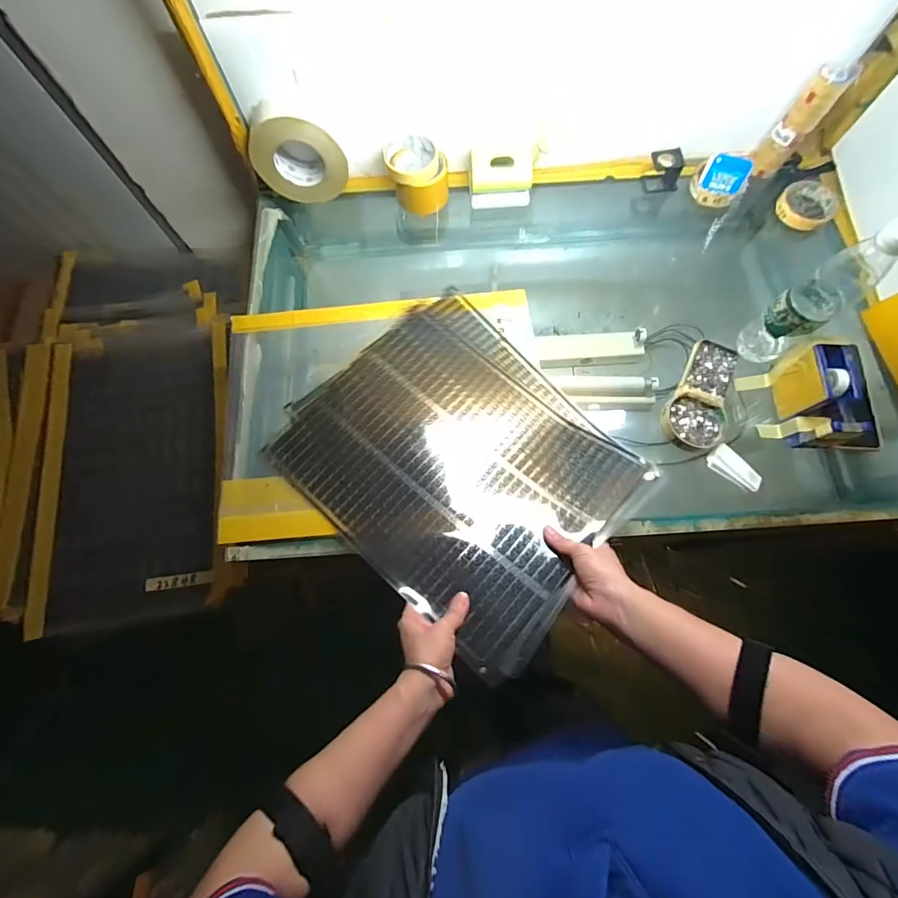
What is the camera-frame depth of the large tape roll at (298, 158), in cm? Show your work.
Edges: (295, 101), (295, 202)
Actual size across the line of sight ~ 16.0 cm
Size in the image = 202 - 101 = 101 px
Focal length ~ 420 px
Depth = focal length * actual size / size in the image = 420 * 16.0 / 101 = 66.5 cm
